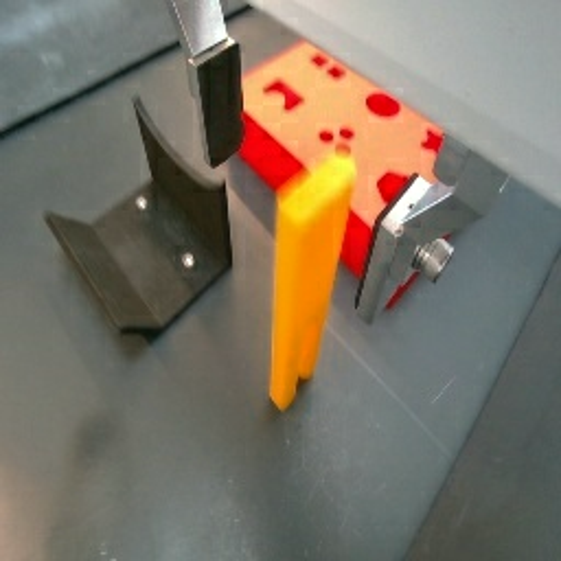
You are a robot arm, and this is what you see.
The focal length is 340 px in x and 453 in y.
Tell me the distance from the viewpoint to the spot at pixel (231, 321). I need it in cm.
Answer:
28.7 centimeters
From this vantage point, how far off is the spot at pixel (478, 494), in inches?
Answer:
8.1 inches
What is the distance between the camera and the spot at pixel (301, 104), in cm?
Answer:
34.4 centimeters
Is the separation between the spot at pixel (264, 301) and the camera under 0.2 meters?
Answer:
no
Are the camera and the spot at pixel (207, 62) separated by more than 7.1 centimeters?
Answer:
yes
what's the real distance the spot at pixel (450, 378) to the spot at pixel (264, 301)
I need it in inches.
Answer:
6.2 inches
